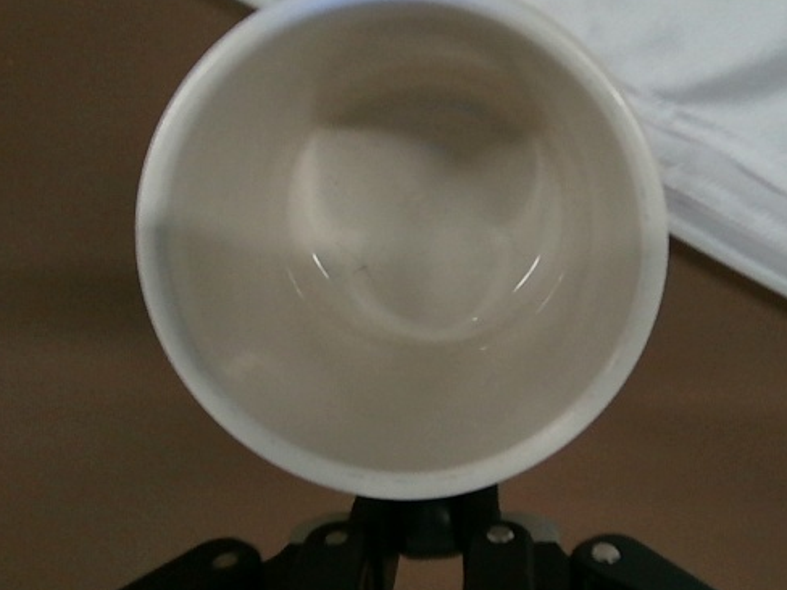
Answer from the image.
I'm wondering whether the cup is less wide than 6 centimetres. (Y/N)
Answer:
N.
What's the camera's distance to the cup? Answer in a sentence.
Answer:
The cup is at a depth of 19 centimetres.
